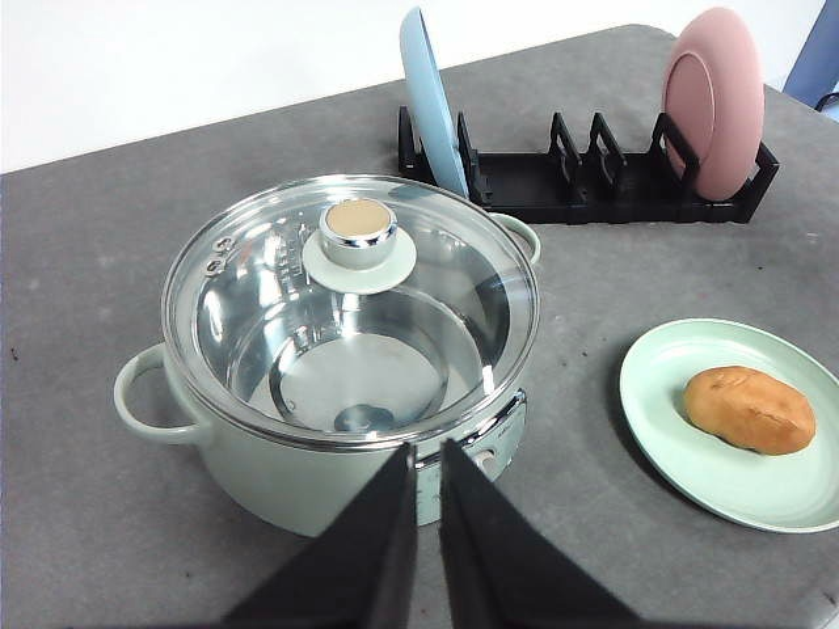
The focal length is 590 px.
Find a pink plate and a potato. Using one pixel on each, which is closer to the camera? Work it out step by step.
Pink plate: at (713, 105), depth ~ 60.0 cm
Potato: at (749, 408), depth ~ 46.1 cm
Compare the depths: 46.1 < 60.0
Answer: potato
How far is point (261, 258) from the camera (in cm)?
44.3
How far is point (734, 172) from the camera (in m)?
0.620
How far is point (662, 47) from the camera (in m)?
1.040
